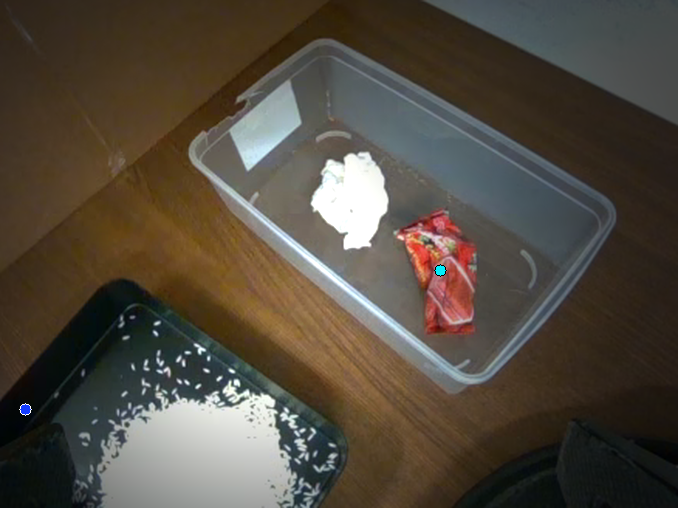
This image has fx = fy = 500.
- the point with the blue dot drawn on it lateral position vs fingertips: Left 256 mm.
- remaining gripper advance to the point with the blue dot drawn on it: 263 mm.
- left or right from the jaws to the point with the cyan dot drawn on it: Right.
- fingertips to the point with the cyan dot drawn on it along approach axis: 321 mm.
